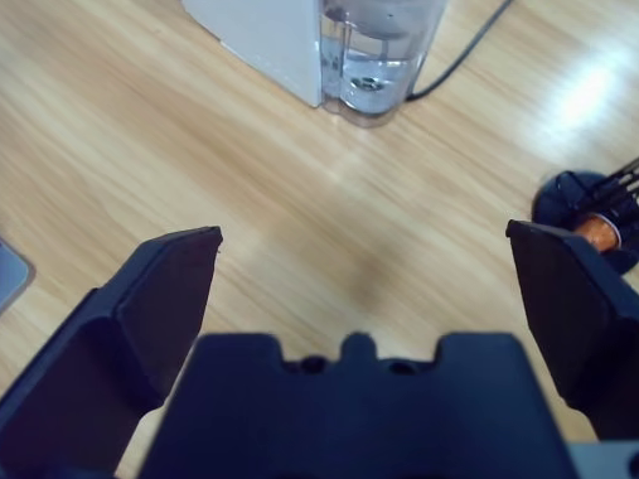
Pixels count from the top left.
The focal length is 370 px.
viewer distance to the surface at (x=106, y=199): 14 inches
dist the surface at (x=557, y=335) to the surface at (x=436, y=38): 16 inches
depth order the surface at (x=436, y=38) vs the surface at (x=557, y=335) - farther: the surface at (x=436, y=38)
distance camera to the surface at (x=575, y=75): 15 inches
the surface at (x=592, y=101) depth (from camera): 15 inches
